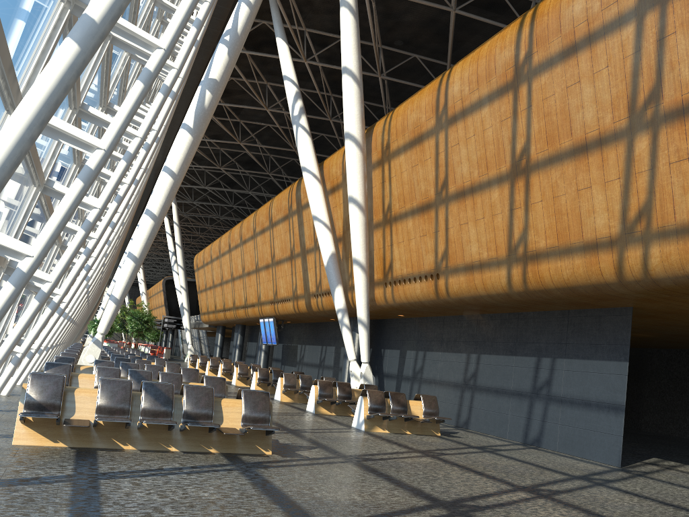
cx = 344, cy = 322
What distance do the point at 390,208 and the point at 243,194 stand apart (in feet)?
162

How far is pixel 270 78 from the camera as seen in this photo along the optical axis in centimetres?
3453

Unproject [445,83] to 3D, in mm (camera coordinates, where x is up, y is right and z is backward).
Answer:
(5254, 2226, -13040)

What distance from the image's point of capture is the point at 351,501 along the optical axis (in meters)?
6.09

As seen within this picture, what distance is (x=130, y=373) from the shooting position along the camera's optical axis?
10.7 m

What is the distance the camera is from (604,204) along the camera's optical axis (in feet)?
31.1

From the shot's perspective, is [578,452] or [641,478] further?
[578,452]

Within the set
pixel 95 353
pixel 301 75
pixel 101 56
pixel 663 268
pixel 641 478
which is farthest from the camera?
pixel 301 75

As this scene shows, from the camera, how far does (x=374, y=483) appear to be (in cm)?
714

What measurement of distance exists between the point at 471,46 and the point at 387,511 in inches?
1166

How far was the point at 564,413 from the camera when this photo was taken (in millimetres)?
12495

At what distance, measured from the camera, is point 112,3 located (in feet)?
9.17

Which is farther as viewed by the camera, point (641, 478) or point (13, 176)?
point (641, 478)

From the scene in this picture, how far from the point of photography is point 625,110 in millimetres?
8929

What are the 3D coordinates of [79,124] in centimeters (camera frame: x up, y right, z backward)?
(277, -371, -831)

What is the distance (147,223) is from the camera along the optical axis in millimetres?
14567

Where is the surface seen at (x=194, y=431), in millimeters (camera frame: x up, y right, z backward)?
(-1479, -2043, -8060)

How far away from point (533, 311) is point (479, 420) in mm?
3227

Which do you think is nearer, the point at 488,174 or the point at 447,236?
the point at 488,174

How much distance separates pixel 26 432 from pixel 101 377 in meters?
1.12

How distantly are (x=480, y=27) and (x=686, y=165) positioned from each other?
77.3 feet

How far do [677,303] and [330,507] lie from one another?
25.5ft

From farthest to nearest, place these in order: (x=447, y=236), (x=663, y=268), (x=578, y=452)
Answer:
(x=447, y=236), (x=578, y=452), (x=663, y=268)
